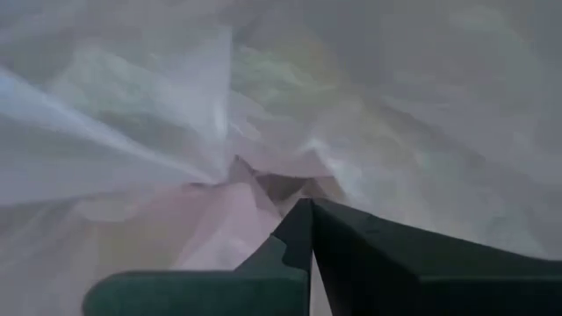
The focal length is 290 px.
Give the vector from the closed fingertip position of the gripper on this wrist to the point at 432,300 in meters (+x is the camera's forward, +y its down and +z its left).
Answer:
(-0.075, -0.001, -0.008)

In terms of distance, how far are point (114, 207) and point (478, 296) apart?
24.6 cm

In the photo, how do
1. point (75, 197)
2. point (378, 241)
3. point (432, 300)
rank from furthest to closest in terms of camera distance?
point (75, 197) → point (378, 241) → point (432, 300)

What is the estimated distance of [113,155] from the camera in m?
0.217

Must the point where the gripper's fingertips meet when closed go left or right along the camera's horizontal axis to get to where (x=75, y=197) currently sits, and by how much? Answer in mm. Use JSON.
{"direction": "left", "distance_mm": 174}

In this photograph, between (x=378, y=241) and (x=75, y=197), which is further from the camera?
(x=75, y=197)

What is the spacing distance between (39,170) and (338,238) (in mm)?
242

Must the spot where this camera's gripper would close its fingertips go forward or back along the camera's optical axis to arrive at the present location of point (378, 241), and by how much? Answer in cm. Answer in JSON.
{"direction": "back", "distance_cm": 5.4}

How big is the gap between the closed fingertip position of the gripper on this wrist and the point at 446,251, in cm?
6.3

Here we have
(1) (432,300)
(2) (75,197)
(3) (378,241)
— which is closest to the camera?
(1) (432,300)

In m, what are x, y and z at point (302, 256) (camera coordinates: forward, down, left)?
(0.063, 0.021, -0.004)

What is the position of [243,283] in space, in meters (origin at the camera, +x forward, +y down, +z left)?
(0.036, 0.016, 0.005)

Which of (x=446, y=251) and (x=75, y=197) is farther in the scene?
(x=75, y=197)

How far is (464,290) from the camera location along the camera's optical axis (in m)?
0.033

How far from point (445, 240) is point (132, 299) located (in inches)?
2.14

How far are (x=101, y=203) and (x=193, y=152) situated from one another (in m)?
0.084

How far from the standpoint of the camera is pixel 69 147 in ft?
0.714

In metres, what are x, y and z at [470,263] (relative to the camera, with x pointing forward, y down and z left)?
(0.043, 0.016, -0.029)

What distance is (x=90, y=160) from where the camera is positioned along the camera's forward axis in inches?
8.64

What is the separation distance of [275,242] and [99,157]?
205mm

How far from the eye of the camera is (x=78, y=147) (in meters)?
0.218

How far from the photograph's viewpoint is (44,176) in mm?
214

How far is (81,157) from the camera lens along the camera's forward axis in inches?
8.63

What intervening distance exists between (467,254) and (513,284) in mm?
14

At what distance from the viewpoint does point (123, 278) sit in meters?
0.037

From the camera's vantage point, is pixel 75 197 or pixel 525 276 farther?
pixel 75 197

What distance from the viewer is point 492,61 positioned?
1.012 ft
